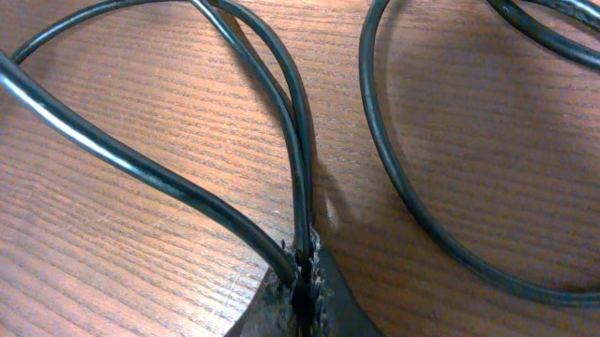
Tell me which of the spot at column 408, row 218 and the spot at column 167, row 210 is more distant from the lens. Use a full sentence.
Given the spot at column 408, row 218 and the spot at column 167, row 210, the farther one from the lens is the spot at column 167, row 210.
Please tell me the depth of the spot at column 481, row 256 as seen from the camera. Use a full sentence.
Seen from the camera, the spot at column 481, row 256 lies at a depth of 8.9 centimeters.
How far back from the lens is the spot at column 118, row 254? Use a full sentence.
The distance from the camera to the spot at column 118, row 254 is 11.7 centimeters.
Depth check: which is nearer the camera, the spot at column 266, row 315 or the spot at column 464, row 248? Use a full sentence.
Of the two, the spot at column 266, row 315 and the spot at column 464, row 248, the one nearest the camera is the spot at column 266, row 315.
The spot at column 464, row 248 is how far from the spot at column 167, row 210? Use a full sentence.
The direct distance between the spot at column 167, row 210 and the spot at column 464, row 248 works out to 10.3 centimeters.
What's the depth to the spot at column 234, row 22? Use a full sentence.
The spot at column 234, row 22 is at a depth of 13.0 centimeters.
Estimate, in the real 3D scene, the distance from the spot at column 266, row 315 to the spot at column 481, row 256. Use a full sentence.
The direct distance between the spot at column 266, row 315 and the spot at column 481, row 256 works out to 6.6 centimeters.
